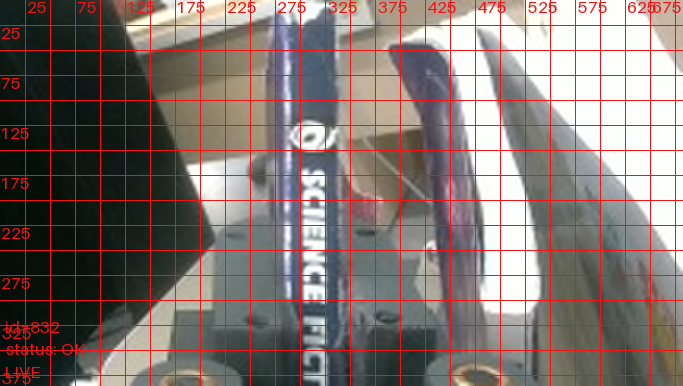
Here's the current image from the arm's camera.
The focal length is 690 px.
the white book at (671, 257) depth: 0.1 metres
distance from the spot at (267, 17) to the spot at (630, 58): 1.5 metres
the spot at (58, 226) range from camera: 1.5 metres
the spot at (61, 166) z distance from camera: 1.5 metres
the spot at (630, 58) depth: 0.2 metres
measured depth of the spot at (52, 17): 1.3 metres
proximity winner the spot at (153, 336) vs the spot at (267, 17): the spot at (153, 336)
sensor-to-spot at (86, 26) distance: 1.3 metres
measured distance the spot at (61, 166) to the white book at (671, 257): 1.5 metres
